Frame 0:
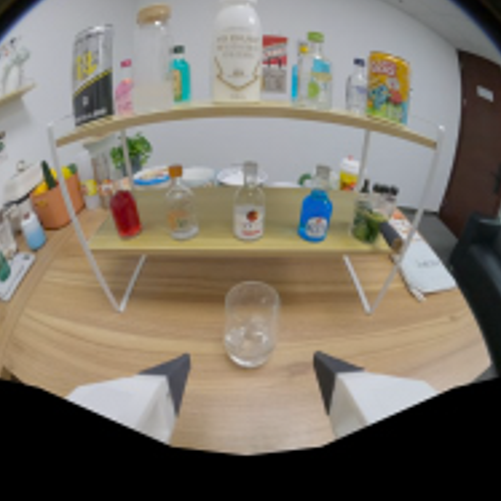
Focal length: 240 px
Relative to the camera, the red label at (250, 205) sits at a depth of 27.1 cm.
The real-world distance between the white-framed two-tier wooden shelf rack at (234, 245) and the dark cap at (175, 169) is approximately 11.9 cm.
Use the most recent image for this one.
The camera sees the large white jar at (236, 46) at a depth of 15.7 cm.
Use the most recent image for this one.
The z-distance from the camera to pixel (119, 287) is 43.4 cm.
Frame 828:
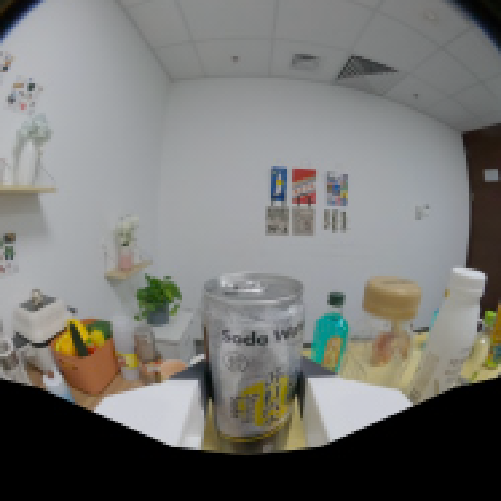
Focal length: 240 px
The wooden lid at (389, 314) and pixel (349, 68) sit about 214.6 cm from each other.
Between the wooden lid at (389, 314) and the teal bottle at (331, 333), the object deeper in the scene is the teal bottle.
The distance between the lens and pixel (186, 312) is 151.8 cm.
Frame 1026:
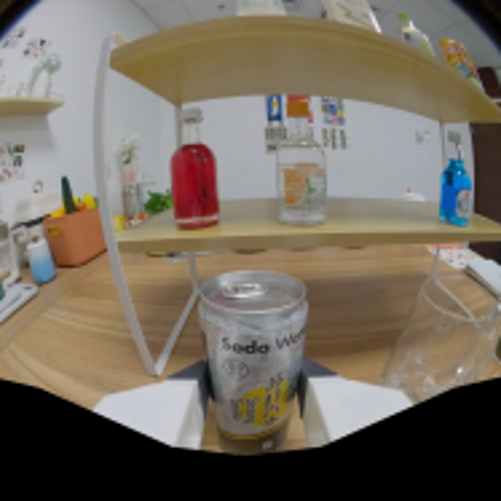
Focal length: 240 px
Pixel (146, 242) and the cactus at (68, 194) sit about 51.3 cm from each other.
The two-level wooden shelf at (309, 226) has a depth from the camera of 17.2 cm.
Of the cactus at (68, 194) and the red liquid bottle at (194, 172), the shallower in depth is the red liquid bottle.
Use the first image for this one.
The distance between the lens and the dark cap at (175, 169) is 25.6 cm.
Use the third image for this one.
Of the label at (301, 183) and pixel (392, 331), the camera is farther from pixel (392, 331).
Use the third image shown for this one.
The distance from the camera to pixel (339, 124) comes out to 169.0 cm.
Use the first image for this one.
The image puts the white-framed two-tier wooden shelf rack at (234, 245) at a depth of 29.9 cm.
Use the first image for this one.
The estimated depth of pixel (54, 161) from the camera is 19.3 cm.
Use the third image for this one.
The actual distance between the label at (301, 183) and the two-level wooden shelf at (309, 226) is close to 3.3 cm.
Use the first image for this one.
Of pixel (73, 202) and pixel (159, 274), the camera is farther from pixel (73, 202).
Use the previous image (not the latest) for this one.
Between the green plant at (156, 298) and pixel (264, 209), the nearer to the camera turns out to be the green plant at (156, 298).
